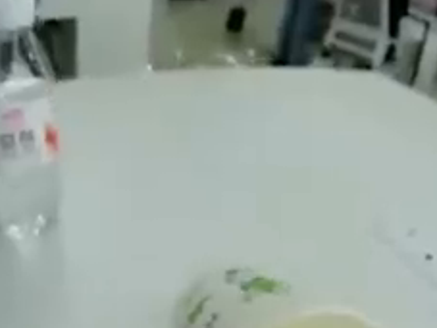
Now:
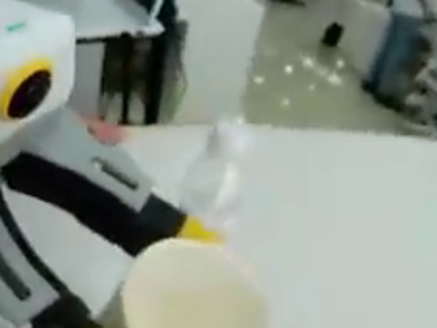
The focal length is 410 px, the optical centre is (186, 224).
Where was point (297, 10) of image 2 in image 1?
[199, 3]
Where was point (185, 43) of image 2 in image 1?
[77, 41]
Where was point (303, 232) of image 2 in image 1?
[177, 156]
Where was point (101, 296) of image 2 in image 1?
out of view
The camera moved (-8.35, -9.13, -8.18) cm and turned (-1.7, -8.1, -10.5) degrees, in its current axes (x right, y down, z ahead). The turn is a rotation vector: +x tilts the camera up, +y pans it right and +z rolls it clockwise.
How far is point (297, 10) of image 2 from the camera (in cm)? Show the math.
In image 1: (199, 3)
Lens distortion: too large to triangulate
Depth ≈ 492.4 cm
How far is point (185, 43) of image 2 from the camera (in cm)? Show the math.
In image 1: (77, 41)
Lens distortion: too large to triangulate
Depth ≈ 192.6 cm
